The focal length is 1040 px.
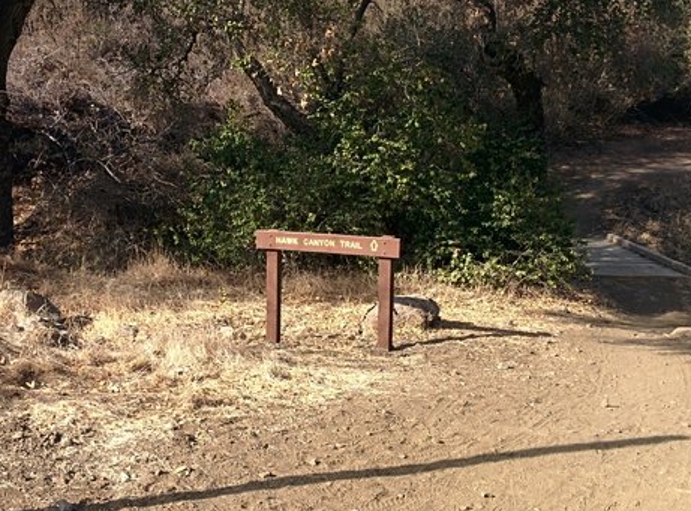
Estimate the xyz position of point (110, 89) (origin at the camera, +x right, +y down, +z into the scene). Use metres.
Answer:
(-3.16, -2.23, 13.75)

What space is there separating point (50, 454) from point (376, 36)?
29.5ft

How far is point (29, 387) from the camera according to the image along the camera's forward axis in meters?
6.47

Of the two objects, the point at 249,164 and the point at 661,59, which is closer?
the point at 249,164

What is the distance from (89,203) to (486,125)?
5152mm

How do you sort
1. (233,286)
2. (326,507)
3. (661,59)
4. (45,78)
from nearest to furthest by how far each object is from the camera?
(326,507), (233,286), (45,78), (661,59)

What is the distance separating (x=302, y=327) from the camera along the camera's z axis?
9.28 metres

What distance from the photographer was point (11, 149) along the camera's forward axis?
42.2 ft

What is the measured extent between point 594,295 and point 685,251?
7218 millimetres

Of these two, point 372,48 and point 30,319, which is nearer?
point 30,319

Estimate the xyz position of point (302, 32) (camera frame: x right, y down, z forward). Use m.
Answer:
(-0.46, -2.34, 10.86)

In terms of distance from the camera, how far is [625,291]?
47.9 feet

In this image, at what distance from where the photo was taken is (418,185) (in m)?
12.3

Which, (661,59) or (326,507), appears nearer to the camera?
(326,507)

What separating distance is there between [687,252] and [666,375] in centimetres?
1160

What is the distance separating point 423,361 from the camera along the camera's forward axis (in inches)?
317

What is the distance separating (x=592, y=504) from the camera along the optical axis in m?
5.21

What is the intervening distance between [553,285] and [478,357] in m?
4.08

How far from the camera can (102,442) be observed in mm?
5500

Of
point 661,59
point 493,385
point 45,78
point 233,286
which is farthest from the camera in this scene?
point 661,59

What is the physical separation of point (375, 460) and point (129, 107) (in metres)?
9.11

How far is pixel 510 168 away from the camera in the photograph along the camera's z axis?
1317cm

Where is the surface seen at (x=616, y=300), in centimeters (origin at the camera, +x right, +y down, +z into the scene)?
(345, 57, 1360)
